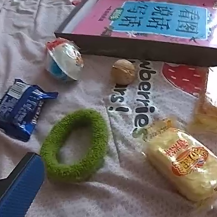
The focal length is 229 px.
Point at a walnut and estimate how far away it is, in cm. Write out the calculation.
Pixel: (123, 71)
Edge pixels: (123, 59), (123, 86)
Span in pixels = 86 - 59 = 27 px
Physical span ≈ 3.5 cm
Depth = focal length × physical span / span in pixels = 229 × 3.5 / 27 = 29.7 cm
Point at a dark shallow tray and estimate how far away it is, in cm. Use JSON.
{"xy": [161, 49], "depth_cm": 31.4}
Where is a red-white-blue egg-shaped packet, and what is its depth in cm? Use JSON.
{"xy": [65, 60], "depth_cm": 28.0}
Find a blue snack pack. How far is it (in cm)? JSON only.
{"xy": [22, 108], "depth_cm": 24.0}
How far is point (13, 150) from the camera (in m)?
0.217
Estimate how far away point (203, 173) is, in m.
0.168
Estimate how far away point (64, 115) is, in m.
0.257
